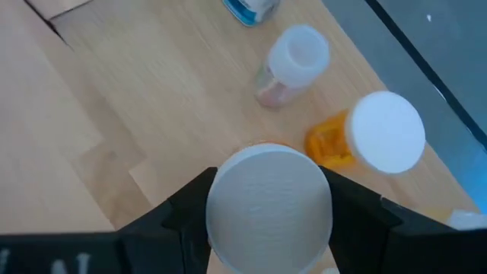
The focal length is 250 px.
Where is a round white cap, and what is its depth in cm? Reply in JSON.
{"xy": [298, 61], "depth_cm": 13.9}
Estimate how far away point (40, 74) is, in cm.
30.5
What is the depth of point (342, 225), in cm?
8.2
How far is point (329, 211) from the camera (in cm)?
8.8
